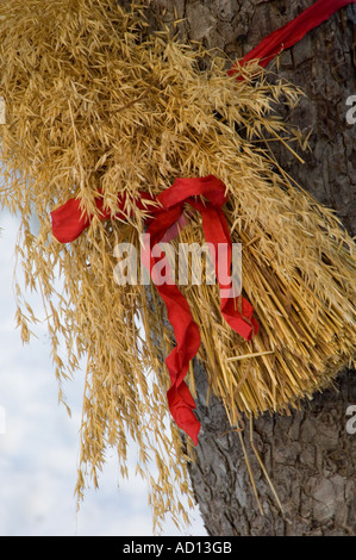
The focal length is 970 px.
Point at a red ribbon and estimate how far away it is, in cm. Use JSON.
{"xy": [170, 292], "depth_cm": 110.1}
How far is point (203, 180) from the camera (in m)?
1.060
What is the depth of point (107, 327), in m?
1.130
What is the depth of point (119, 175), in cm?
106.3
